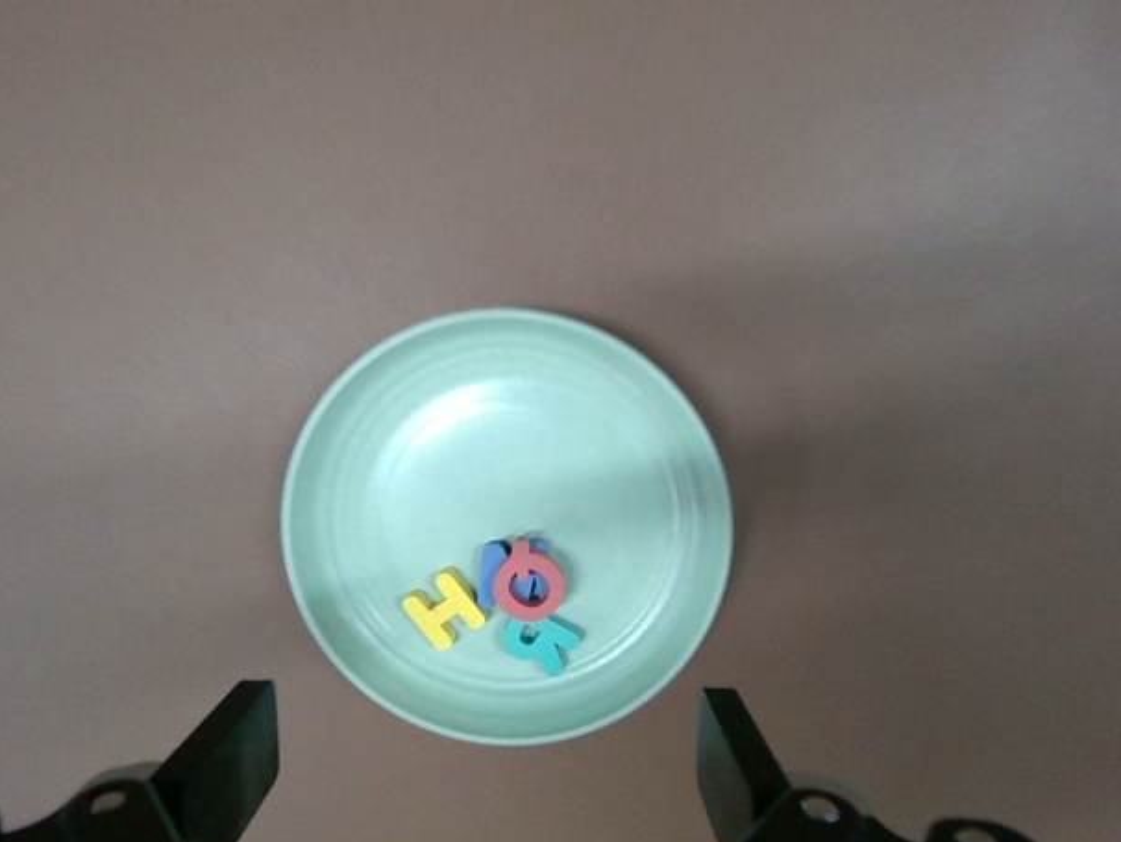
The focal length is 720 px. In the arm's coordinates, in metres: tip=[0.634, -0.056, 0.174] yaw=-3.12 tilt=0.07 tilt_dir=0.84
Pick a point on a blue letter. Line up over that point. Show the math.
Blue letter: at (496, 556)
Spot straight below the gripper: (532, 530)
Error right in the picture ≈ -0.017 m
Error up in the picture ≈ -0.011 m
Picture right, in the arm's axes = (cos(yaw), sin(yaw)) = (cos(-3.12), sin(-3.12)) = (-1.000, -0.022)
Picture up, in the arm's axes = (-sin(yaw), cos(yaw)) = (0.022, -1.000)
Move = error right × picture right + error up × picture up = -0.017 × (-1.000, -0.022) + (-0.011) × (0.022, -1.000) = (0.017, 0.011) m
Goal = tip + move = (0.634, -0.056) + (0.017, 0.011) = (0.651, -0.045) m
Length of the move = √(0.017² + 0.011²) = 0.02025 m
Lined up before the move (within 0.02 m)? 0.02025 ≥ 0.02, so no
